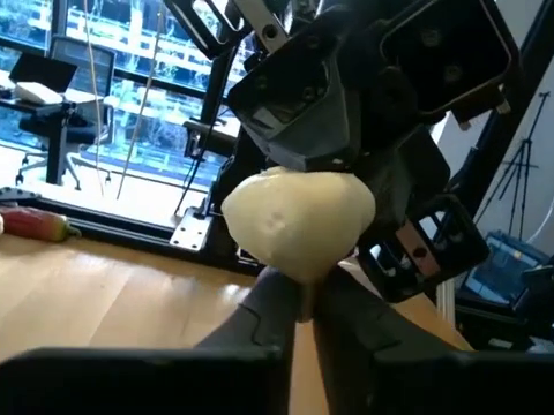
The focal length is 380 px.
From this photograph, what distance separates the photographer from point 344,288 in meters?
0.08

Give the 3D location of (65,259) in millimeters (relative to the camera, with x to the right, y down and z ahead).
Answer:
(-296, 74, 513)

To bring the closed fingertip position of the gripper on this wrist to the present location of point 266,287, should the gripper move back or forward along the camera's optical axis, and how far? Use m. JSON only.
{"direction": "back", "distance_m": 0.025}

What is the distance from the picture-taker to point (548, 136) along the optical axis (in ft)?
10.18

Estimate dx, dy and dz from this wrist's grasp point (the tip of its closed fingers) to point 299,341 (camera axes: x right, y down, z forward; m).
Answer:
(0.022, 0.158, 0.384)

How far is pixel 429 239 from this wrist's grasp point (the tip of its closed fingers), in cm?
10.3

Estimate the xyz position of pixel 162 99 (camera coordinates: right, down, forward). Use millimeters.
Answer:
(-973, -913, 3148)

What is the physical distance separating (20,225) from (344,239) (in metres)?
0.59

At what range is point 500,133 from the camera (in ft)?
1.85

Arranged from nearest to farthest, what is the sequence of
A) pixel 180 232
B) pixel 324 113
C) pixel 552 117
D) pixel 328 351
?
1. pixel 328 351
2. pixel 324 113
3. pixel 180 232
4. pixel 552 117

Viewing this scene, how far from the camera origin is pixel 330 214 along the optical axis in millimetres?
88

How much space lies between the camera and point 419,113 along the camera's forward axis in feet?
0.56

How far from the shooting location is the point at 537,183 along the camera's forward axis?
318.9 centimetres

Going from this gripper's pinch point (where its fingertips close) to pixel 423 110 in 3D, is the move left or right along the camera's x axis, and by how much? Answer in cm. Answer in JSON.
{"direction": "right", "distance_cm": 5.8}

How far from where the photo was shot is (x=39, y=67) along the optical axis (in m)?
1.99

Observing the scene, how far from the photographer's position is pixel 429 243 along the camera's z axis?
0.19 metres

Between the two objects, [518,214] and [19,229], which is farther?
[518,214]

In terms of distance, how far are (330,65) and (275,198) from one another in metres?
0.07

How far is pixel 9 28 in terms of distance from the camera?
2.77 metres

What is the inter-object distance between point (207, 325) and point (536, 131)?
11.639 feet

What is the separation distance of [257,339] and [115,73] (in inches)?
135.08

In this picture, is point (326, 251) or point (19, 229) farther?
point (19, 229)

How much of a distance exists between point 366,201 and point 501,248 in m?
3.21

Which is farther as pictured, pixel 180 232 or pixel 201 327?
pixel 180 232

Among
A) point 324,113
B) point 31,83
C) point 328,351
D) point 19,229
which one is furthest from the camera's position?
point 31,83

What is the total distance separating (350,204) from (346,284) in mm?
19

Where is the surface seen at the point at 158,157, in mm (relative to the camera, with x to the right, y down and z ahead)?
(-1034, -437, 3248)
